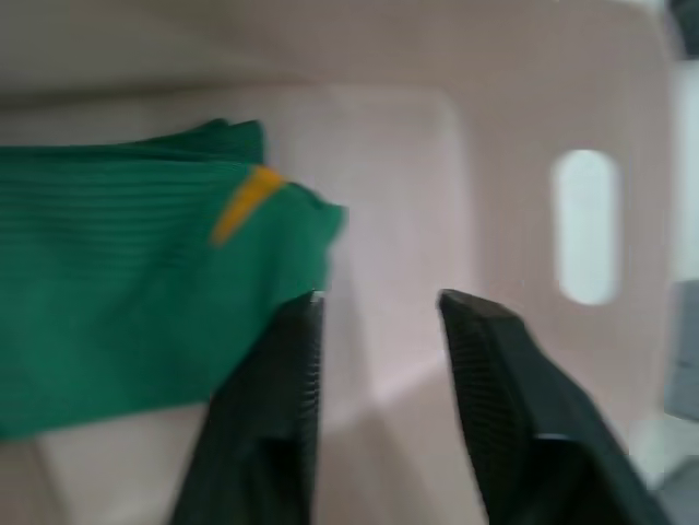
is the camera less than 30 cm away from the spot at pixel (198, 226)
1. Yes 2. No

1. Yes

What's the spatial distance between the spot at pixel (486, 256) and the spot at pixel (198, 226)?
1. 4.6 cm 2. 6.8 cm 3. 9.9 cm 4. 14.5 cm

4. 14.5 cm

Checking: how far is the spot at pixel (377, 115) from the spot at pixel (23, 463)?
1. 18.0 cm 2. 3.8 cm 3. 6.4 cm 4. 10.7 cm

1. 18.0 cm

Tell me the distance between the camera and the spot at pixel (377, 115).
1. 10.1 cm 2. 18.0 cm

2. 18.0 cm

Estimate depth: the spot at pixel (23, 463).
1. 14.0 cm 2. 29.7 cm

1. 14.0 cm

